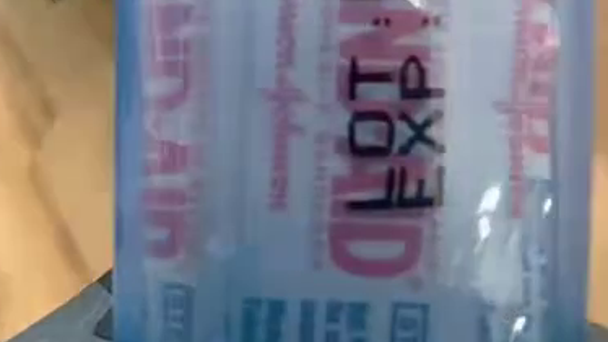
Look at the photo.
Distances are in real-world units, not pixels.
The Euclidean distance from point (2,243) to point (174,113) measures 27.2 centimetres.
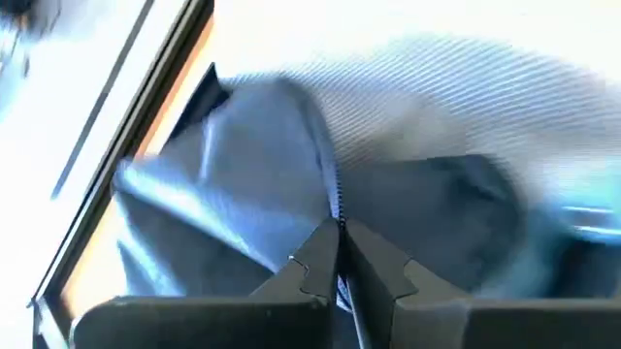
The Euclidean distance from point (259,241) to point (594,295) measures 15.4 centimetres.
